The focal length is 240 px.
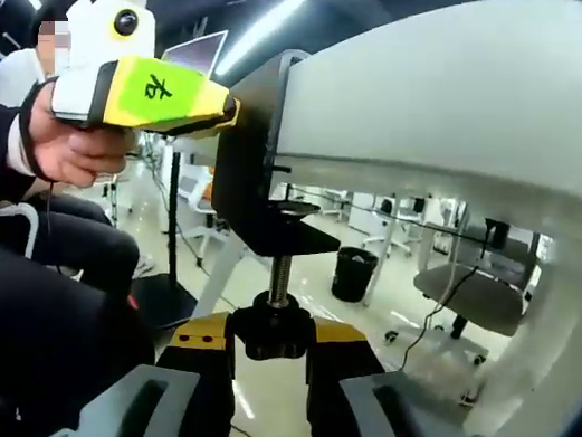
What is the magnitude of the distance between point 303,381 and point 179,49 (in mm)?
1350

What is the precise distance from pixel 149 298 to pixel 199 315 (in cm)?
32.5

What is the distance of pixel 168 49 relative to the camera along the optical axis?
0.707 meters

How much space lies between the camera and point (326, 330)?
93mm

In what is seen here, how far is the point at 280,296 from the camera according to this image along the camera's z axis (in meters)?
0.099

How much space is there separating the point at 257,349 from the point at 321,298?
1335mm

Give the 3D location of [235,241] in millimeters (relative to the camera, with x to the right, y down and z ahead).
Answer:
(-166, 71, 690)

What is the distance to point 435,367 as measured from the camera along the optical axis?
0.758 m

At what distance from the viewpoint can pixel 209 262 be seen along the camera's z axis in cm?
152.0

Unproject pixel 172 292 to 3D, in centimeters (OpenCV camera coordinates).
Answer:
(-55.0, 35.8, 97.7)

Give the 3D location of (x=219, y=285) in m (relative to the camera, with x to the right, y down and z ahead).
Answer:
(-0.227, 0.220, 0.718)

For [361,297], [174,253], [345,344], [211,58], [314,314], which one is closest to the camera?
[345,344]

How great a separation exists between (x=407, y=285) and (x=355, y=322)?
789mm

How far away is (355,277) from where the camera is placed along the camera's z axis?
1.336 meters

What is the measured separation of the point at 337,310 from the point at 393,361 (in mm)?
470

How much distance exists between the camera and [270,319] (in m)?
0.098

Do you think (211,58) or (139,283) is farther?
(139,283)

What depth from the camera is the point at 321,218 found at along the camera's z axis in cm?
370.9

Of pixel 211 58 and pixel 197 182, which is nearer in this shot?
pixel 211 58

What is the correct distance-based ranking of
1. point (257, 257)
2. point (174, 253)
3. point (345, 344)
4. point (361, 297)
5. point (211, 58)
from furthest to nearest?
1. point (257, 257)
2. point (361, 297)
3. point (174, 253)
4. point (211, 58)
5. point (345, 344)

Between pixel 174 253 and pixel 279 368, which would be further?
pixel 174 253

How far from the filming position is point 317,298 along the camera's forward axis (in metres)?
1.338

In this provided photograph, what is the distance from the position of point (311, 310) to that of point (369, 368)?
123.3 centimetres
